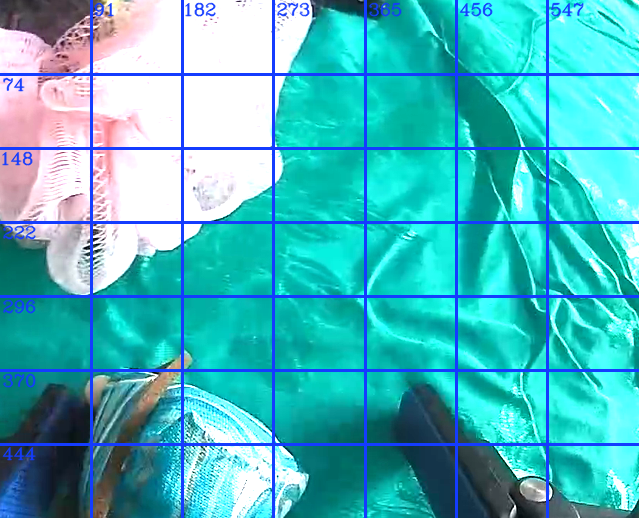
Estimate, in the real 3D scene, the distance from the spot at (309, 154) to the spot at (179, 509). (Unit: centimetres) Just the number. 13.6
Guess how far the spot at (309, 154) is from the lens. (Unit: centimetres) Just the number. 18.0
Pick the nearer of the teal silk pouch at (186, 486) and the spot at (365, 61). teal silk pouch at (186, 486)
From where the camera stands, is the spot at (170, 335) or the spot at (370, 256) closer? spot at (170, 335)
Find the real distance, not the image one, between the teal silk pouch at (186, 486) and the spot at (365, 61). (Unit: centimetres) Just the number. 21.8
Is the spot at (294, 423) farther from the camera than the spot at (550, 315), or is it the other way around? spot at (550, 315)
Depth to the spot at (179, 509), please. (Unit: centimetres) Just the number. 7.5
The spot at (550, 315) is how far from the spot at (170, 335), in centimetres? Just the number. 12.0
